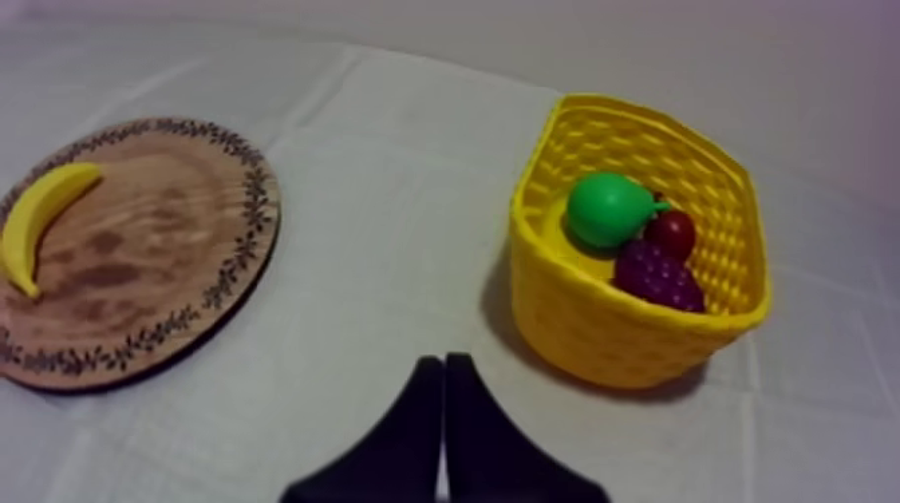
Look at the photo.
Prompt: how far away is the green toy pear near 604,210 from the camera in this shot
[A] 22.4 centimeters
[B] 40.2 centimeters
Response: B

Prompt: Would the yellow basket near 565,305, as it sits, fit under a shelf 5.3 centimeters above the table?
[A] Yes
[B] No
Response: B

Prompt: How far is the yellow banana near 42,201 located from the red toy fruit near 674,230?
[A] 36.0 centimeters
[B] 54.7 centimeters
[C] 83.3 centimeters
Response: B

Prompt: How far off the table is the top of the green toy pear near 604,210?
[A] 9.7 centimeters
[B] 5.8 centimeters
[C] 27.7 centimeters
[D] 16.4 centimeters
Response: B

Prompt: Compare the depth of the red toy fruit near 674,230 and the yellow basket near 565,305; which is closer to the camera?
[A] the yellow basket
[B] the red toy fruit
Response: A

